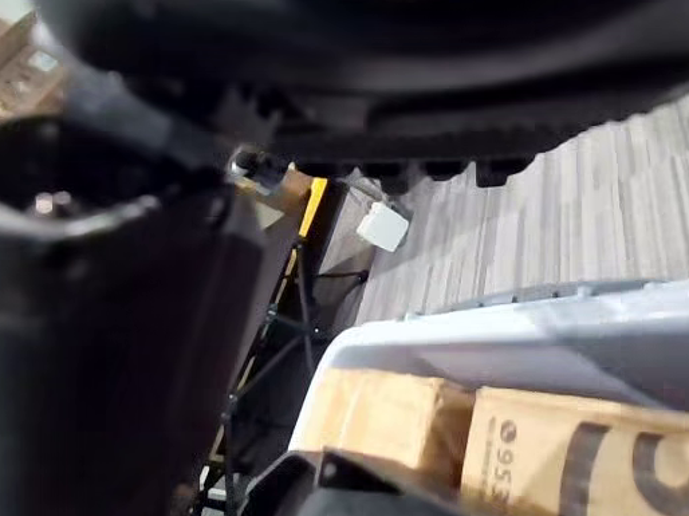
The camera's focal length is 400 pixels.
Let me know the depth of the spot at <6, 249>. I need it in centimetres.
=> Approx. 4.7 centimetres.
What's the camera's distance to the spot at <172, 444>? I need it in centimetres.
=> Approx. 7.2 centimetres.
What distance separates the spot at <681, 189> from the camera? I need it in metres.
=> Approx. 0.708 metres.
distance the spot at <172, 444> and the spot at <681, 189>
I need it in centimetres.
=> Approx. 92.6 centimetres.
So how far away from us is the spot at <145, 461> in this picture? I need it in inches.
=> Approx. 2.7 inches.
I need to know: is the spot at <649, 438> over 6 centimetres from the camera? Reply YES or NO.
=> YES.
